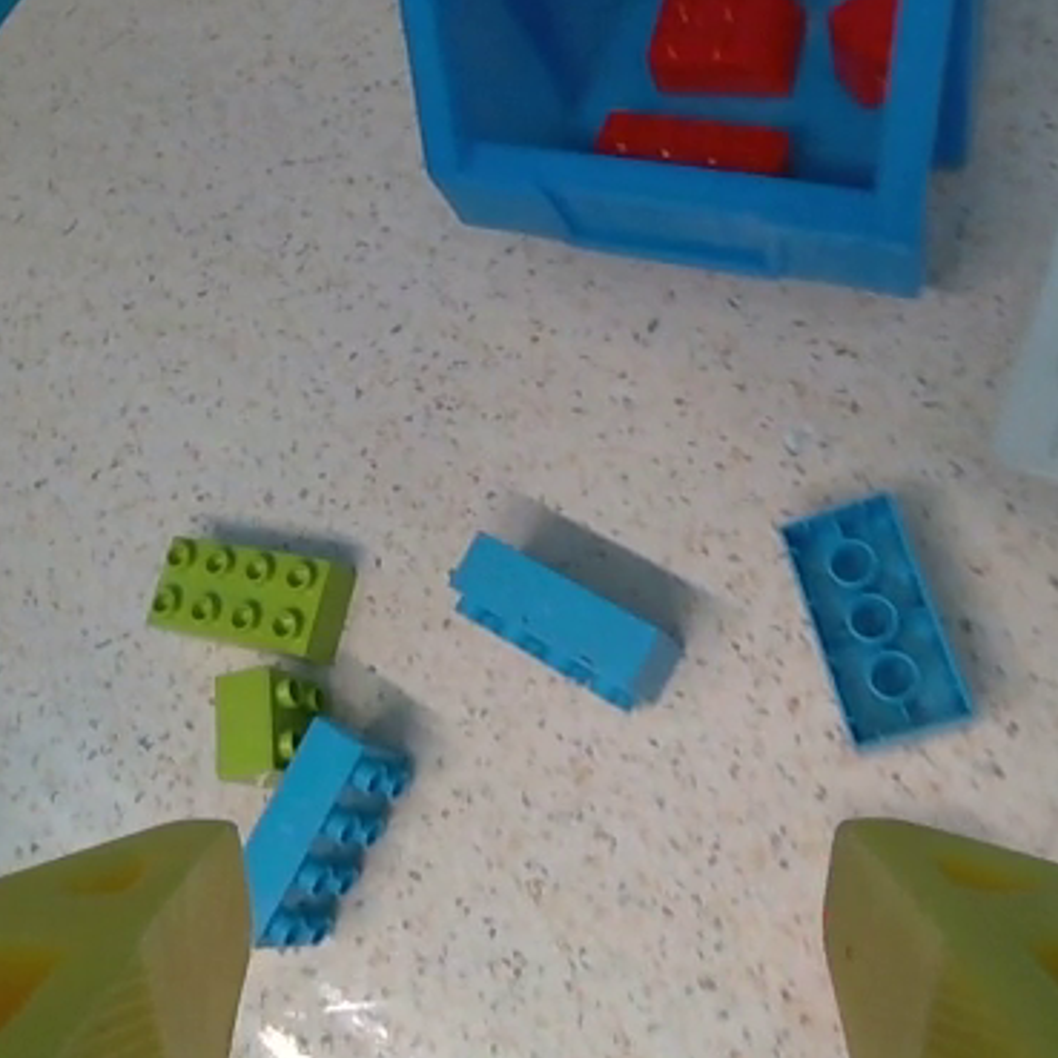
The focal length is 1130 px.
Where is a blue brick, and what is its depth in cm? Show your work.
Position in the image: (898, 683)
Endpoints: (838, 507), (916, 735)
Size in the image = √((916 - 838)² + (735 - 507)²) = 241 px
Actual size ≈ 6.3 cm
Distance = focal length × actual size / size in the image = 1130 × 6.3 / 241 = 29.5 cm
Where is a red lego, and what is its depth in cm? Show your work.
Position in the image: (721, 38)
Endpoints: (656, 35), (802, 44)
Size in the image = √((802 - 656)² + (44 - 35)²) = 146 px
Actual size ≈ 4.9 cm
Distance = focal length × actual size / size in the image = 1130 × 4.9 / 146 = 37.9 cm
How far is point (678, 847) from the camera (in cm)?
31.3
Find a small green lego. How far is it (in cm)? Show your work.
Position in the image: (273, 603)
Endpoints: (241, 646), (262, 551)
Size in the image = √((262 - 241)² + (646 - 551)²) = 97 px
Actual size ≈ 3.1 cm
Distance = focal length × actual size / size in the image = 1130 × 3.1 / 97 = 36.1 cm
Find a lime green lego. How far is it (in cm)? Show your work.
Position in the image: (268, 706)
Endpoints: (270, 669), (270, 775)
Size in the image = 775 - 669 = 106 px
Actual size ≈ 3.1 cm
Distance = focal length × actual size / size in the image = 1130 × 3.1 / 106 = 33.0 cm
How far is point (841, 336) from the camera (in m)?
0.350
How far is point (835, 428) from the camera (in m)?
0.340
